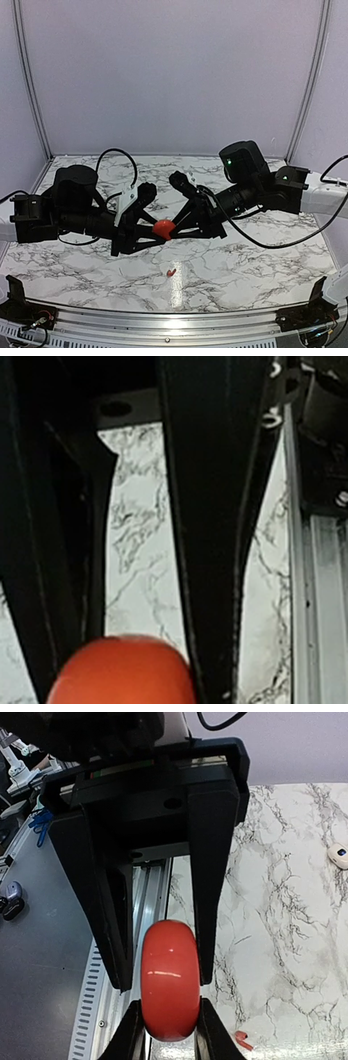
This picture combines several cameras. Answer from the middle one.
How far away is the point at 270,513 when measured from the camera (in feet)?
1.533

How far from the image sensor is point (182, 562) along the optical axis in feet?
0.298

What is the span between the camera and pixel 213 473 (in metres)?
0.089

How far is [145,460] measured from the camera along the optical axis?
0.499 meters

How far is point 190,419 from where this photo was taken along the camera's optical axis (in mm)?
89

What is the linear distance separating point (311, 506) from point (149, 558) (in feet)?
0.460

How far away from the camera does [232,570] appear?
91mm

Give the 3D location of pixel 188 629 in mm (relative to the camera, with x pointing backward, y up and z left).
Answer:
(-94, -16, -2)

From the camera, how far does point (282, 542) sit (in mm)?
448

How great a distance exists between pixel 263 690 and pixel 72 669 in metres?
0.304

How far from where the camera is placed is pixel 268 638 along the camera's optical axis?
39.4 centimetres

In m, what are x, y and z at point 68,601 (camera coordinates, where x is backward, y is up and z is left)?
(-0.103, -0.012, 0.018)

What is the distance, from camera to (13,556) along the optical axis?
9.4 cm

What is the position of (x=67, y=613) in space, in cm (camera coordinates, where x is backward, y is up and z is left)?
(-10.3, -1.5, 1.8)
